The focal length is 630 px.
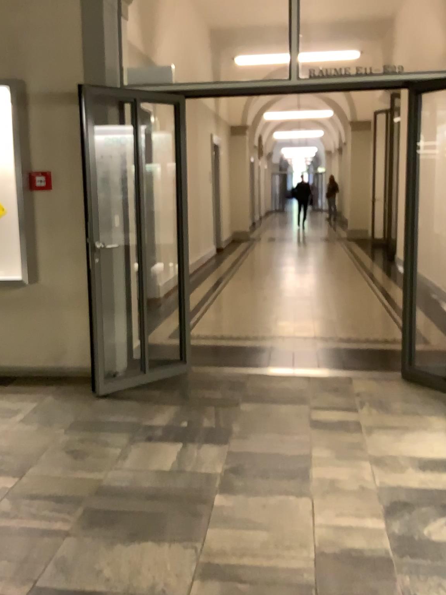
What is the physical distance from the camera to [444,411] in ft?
13.1

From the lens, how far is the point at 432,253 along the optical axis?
4.43 m

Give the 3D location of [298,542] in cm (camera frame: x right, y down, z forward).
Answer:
(31, 100, 261)

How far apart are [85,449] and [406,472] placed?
5.65ft

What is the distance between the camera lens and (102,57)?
437 centimetres

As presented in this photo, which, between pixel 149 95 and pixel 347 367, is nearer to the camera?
pixel 149 95

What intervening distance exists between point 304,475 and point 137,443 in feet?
3.23

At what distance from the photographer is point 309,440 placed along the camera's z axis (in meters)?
3.60

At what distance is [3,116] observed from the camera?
4515mm

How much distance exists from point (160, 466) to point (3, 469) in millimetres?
823

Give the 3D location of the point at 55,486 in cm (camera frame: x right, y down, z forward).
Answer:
(-82, 93, 310)

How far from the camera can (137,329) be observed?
15.0 feet

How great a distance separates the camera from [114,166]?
4159mm

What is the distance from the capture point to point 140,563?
8.16ft

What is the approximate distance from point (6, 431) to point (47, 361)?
1.12 meters

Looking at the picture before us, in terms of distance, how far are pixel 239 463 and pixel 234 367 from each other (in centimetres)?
152

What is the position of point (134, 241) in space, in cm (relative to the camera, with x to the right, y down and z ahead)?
(-62, -39, 439)

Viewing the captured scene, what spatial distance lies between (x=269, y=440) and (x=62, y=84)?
2.89 m

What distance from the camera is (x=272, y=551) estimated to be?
2552 millimetres
